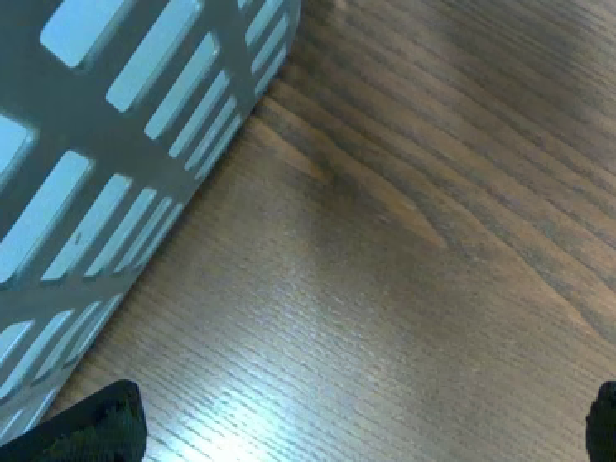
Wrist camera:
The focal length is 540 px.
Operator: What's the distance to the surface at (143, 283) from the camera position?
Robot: approx. 238 mm
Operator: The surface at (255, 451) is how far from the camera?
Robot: approx. 229 mm
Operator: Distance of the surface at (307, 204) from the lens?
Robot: approx. 239 mm
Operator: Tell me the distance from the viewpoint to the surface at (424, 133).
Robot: approx. 240 mm
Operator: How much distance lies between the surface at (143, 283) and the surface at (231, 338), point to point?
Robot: approx. 44 mm
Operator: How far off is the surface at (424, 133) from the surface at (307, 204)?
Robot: approx. 62 mm
